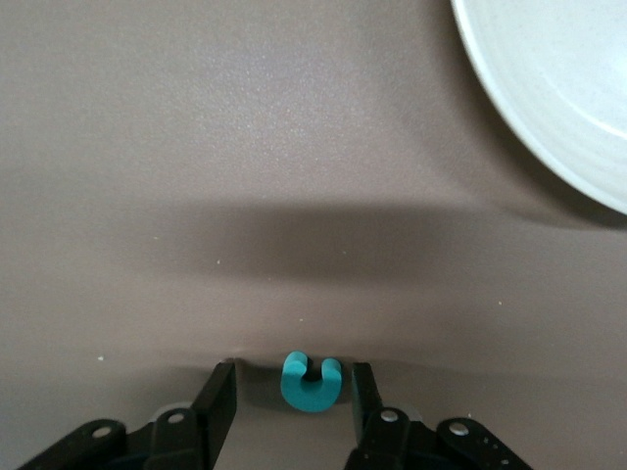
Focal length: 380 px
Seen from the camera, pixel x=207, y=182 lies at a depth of fifteen centimetres.
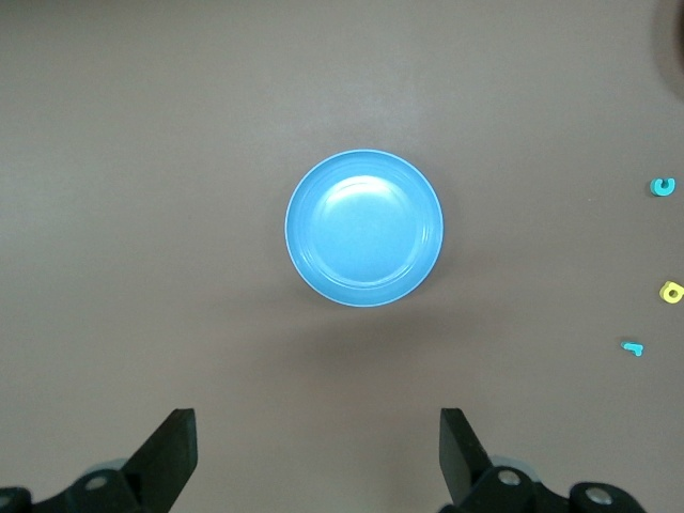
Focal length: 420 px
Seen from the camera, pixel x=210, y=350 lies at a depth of fifty-eight centimetres.
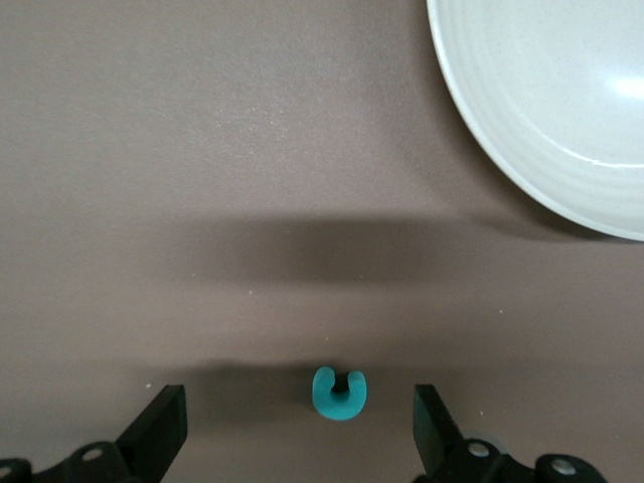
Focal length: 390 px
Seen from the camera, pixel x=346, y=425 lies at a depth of nineteen centimetres.
